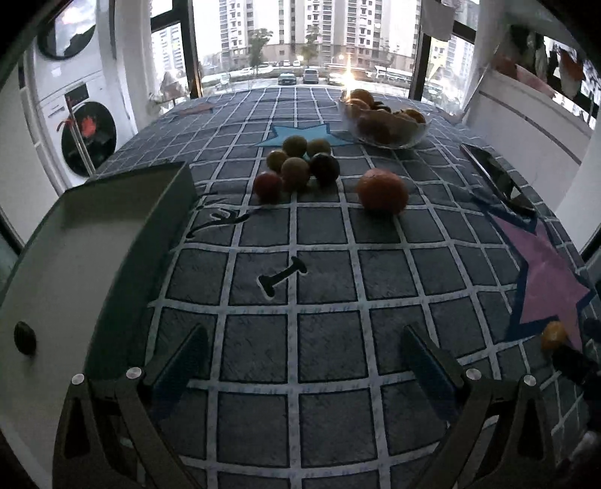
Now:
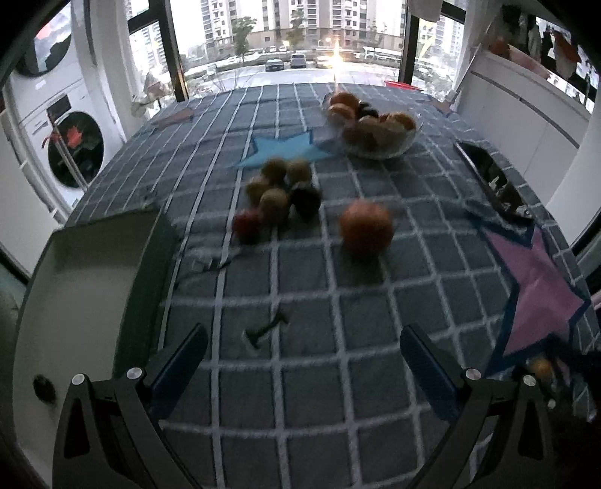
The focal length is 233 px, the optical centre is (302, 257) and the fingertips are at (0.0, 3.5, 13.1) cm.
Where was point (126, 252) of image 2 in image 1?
[139, 208]
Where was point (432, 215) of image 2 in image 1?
[442, 196]
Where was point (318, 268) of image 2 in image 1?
[336, 226]
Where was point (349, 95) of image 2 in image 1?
[365, 93]
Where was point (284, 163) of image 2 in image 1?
[304, 140]
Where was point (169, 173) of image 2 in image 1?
[190, 149]
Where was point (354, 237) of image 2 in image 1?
[372, 195]
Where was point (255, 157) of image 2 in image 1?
[275, 139]
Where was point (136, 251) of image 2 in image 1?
[150, 202]
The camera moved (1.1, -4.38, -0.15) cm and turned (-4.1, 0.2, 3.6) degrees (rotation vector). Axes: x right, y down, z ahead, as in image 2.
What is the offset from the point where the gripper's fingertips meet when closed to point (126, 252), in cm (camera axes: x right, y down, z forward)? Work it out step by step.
Match in image 1: (139, 208)
Lens distortion: too large to triangulate
Depth ≈ 17.6 cm
Right of the camera ≈ -16.9 cm
Down from the camera ≈ -0.4 cm
From the fingertips = (right, down, depth) − fingertips = (-16.9, -0.4, 17.6) − (0.0, 3.5, 13.1) = (-16.9, -3.9, 4.5) cm
If I closed now, would that point be between the fingertips? no
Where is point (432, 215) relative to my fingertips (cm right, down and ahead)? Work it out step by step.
Match in image 1: (442, 196)
Lens distortion: too large to triangulate
Depth ≈ 19.0 cm
Right of the camera ≈ 12.1 cm
Down from the camera ≈ -3.9 cm
From the fingertips = (right, down, depth) − fingertips = (12.1, -3.9, 19.0) − (0.0, 3.5, 13.1) = (12.1, -7.4, 5.9) cm
If I closed now, would that point be between the fingertips? no
